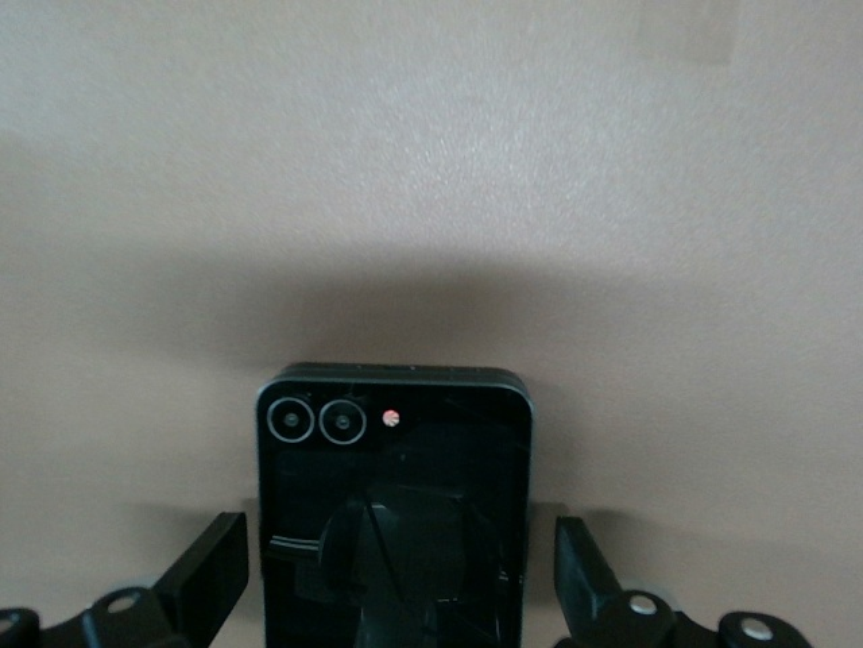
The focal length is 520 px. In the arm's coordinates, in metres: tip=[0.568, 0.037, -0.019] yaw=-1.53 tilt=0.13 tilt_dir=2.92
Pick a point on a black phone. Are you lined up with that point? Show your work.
Black phone: pixel (395, 513)
Going straight down, the gripper lands at: (402, 527)
Gap right in the picture: about 0.001 m
Gap up in the picture: about 0.021 m
Picture right, in the arm's axes = (cos(yaw), sin(yaw)) = (cos(-1.53), sin(-1.53)) = (0.041, -0.999)
Picture up, in the arm's axes = (-sin(yaw), cos(yaw)) = (0.999, 0.041)
Move = gap right * picture right + gap up * picture up = 0.001 * (0.041, -0.999) + 0.021 * (0.999, 0.041) = (0.021, 0.000) m
New position = tip + move = (0.568, 0.037) + (0.021, 0.000) = (0.589, 0.037) m
Distance to move = sqrt(0.021^2 + 0.000^2) = 0.021 m
Lined up (within 0.02 m)? 0.021 >= 0.02, so no
